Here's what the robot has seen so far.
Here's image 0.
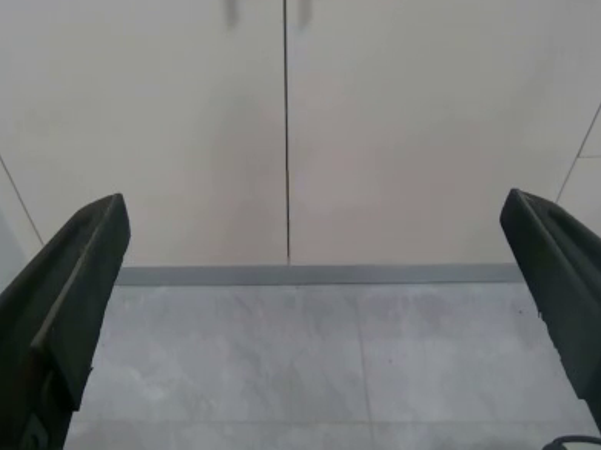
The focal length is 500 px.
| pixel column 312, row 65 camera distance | 63.6 centimetres |
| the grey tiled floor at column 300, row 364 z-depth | 88.2 centimetres |
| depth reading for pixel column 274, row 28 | 60.2 centimetres |
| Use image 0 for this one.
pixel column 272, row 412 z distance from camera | 81.9 centimetres |
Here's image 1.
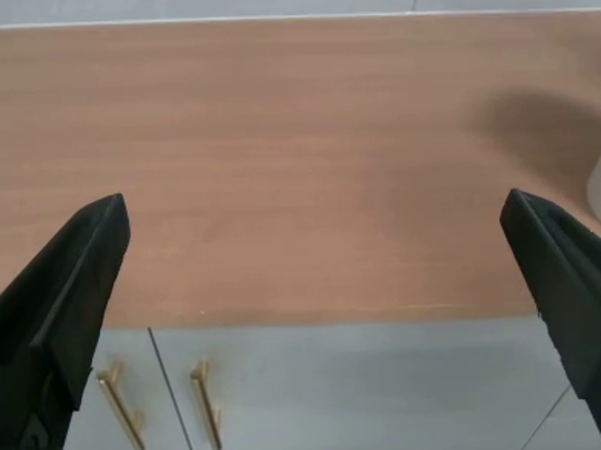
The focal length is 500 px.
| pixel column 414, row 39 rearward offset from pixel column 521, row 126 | 19.4 centimetres |
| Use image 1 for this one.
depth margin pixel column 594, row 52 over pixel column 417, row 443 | 14.5 centimetres |
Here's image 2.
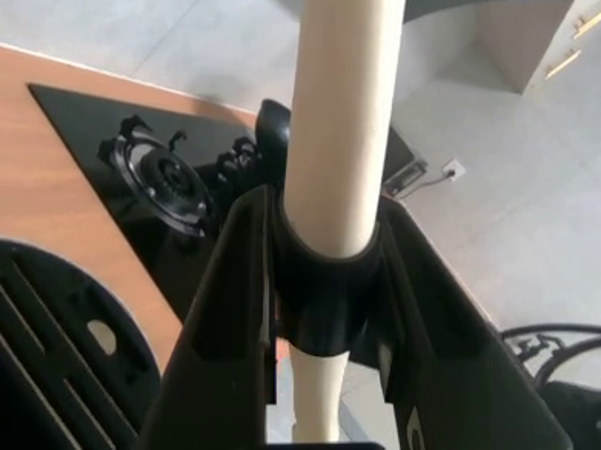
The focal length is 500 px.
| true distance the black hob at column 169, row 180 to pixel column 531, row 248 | 149.5 centimetres |
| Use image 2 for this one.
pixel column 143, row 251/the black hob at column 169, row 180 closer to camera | pixel column 143, row 251 |
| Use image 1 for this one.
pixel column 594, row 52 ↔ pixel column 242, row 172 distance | 58.9 centimetres |
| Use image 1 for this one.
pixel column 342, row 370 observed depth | 46.6 centimetres |
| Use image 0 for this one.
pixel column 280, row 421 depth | 80.9 centimetres |
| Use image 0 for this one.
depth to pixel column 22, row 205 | 76.8 centimetres |
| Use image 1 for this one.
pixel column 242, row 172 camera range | 51.3 centimetres |
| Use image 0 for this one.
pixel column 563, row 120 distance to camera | 70.5 centimetres |
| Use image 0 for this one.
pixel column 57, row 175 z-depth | 73.3 centimetres |
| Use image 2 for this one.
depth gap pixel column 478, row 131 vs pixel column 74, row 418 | 167.3 centimetres |
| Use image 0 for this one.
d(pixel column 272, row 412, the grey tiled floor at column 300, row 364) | 9.9 centimetres |
